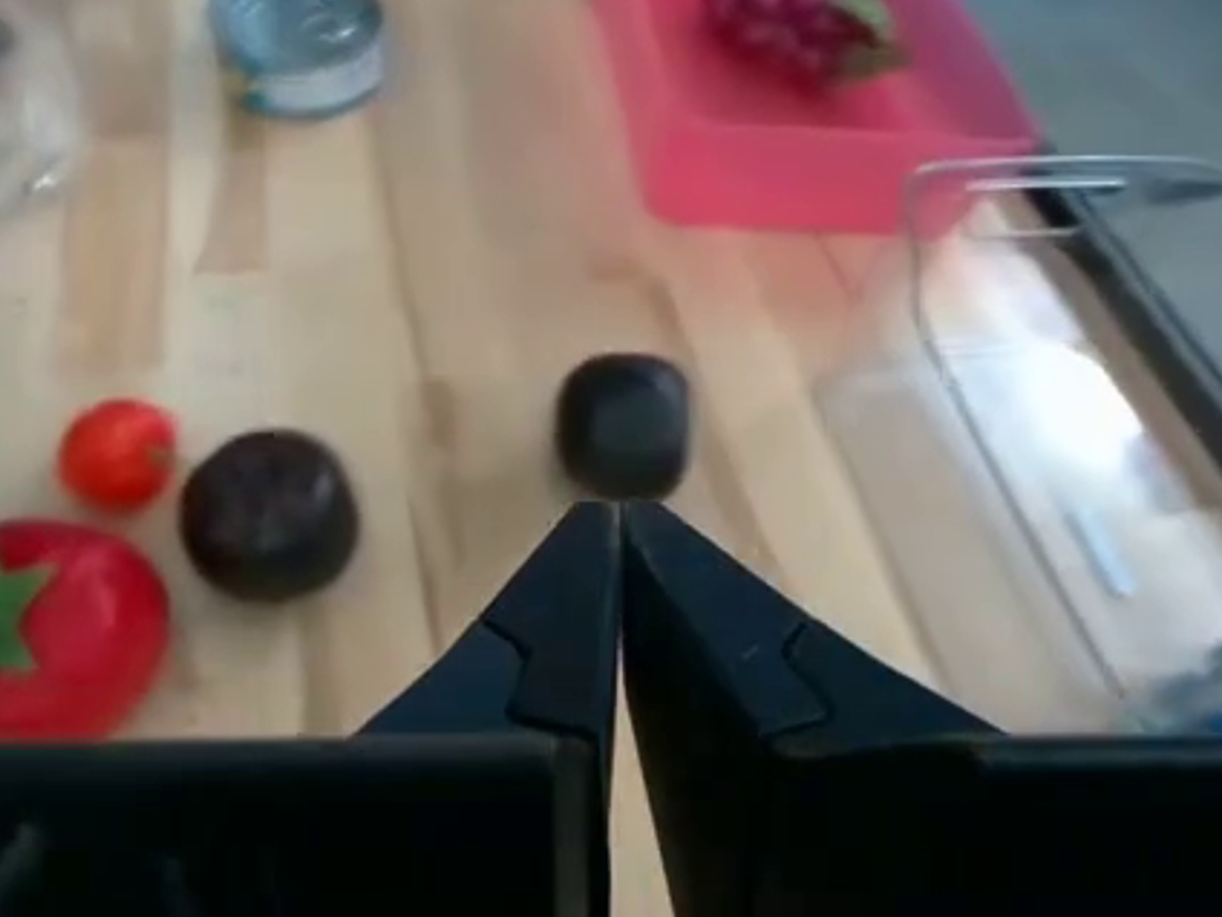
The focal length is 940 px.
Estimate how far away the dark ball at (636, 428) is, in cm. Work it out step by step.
Physical span ~ 4.7 cm
Edges: (557, 428), (690, 428)
Apparent span = 690 - 557 = 133 px
Depth = focal length * physical span / apparent span = 940 * 4.7 / 133 = 33.2 cm
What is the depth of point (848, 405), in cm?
41.0
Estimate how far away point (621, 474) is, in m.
0.328
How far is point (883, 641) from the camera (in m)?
0.345
